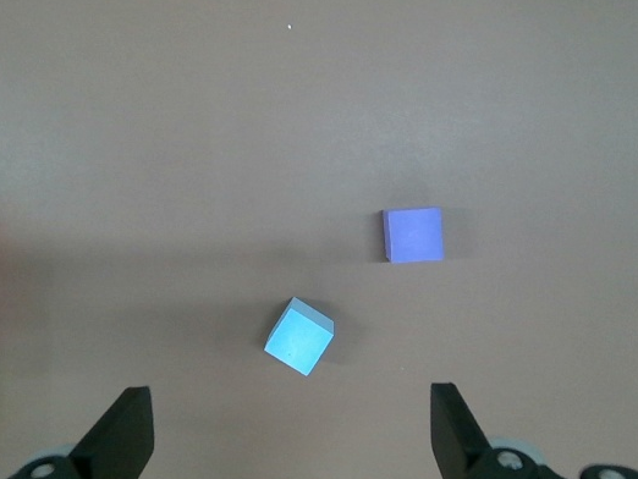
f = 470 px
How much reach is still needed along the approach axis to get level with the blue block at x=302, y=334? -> 37.1 cm
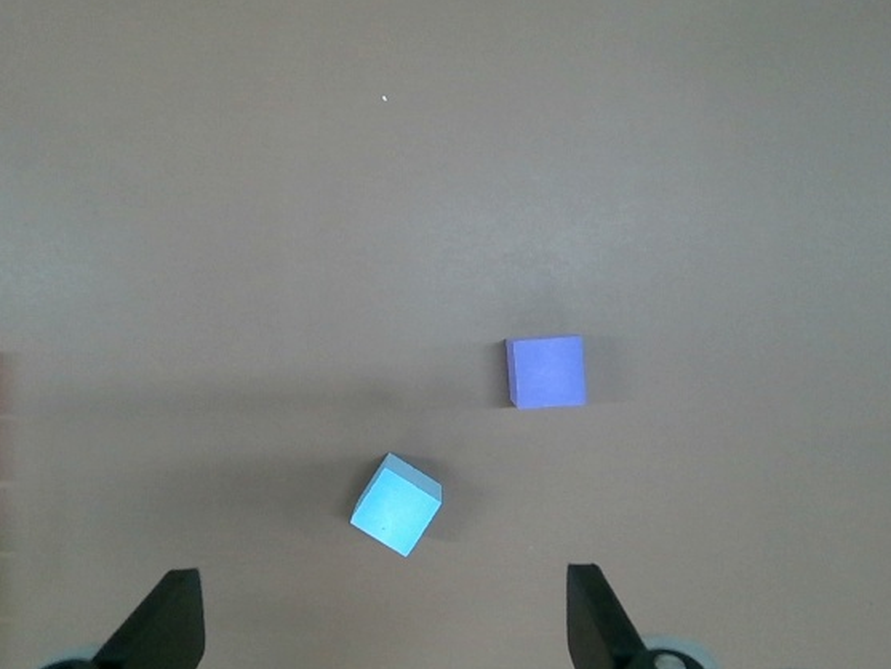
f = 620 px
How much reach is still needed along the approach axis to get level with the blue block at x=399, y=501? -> 36.9 cm
